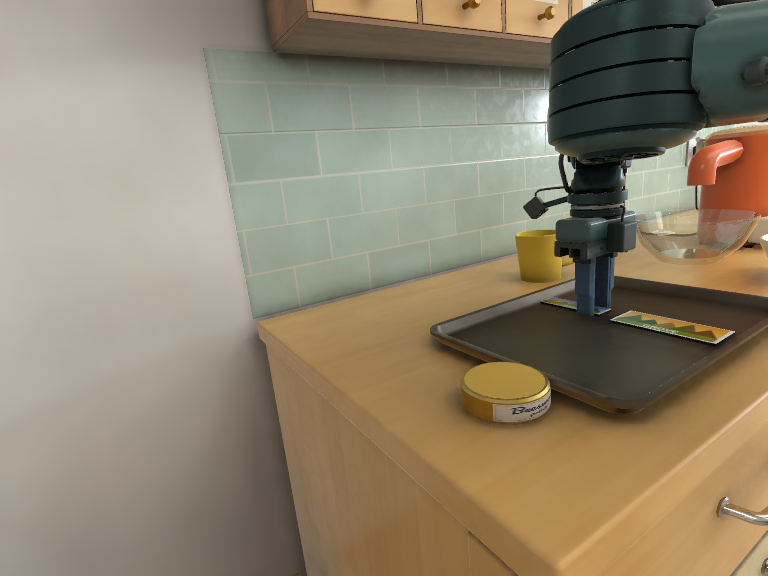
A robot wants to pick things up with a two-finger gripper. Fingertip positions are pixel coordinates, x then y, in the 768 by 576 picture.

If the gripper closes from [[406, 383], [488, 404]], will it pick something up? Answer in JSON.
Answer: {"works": false, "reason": "finger_hits_object"}

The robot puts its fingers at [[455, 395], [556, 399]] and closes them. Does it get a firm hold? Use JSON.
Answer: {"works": true}

